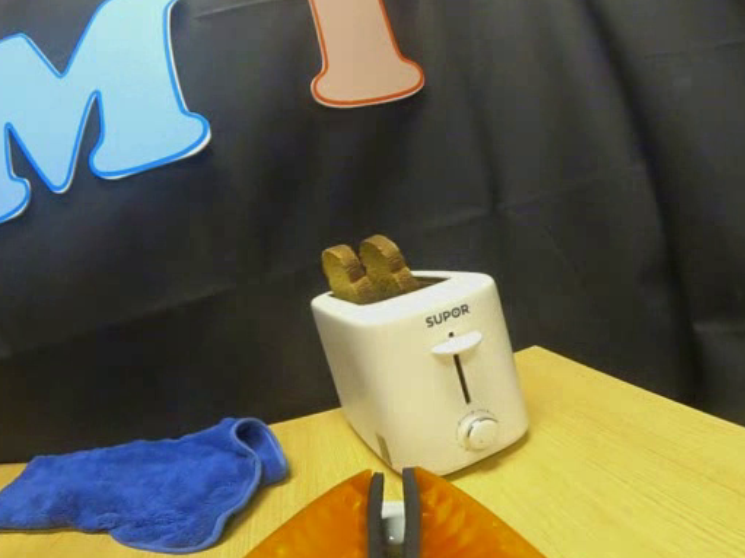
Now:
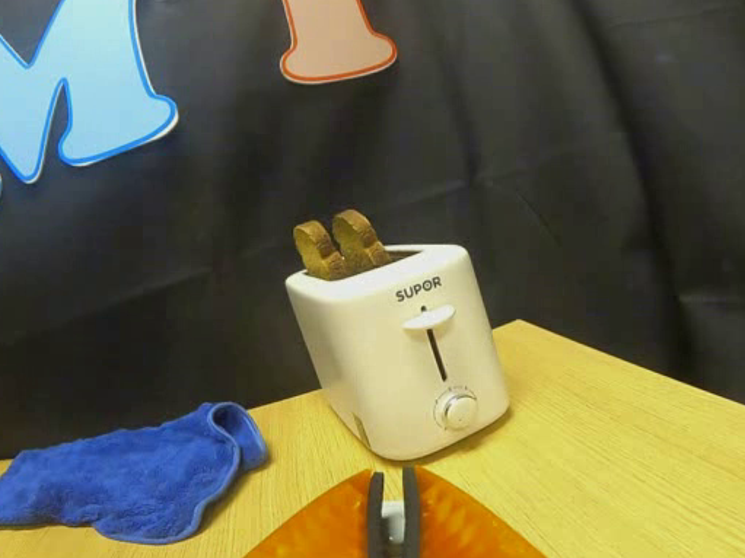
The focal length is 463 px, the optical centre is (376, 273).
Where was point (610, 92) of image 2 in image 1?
[632, 123]
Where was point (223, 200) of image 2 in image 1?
[252, 219]
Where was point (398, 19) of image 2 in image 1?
[426, 44]
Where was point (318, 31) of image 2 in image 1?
[349, 55]
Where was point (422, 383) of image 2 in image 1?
[446, 406]
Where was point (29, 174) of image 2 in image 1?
[59, 184]
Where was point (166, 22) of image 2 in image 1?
[200, 38]
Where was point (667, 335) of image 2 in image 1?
[680, 363]
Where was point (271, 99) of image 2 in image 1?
[302, 121]
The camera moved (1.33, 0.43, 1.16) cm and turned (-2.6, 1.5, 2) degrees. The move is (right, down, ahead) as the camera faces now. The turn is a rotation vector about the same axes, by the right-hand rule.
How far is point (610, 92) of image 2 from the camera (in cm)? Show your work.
Match in image 1: (632, 123)
Lens distortion: too large to triangulate
Depth by eye ≈ 46.5 cm
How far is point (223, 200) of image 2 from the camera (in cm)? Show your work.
Match in image 1: (252, 219)
Lens distortion: too large to triangulate
Depth by eye ≈ 50.7 cm
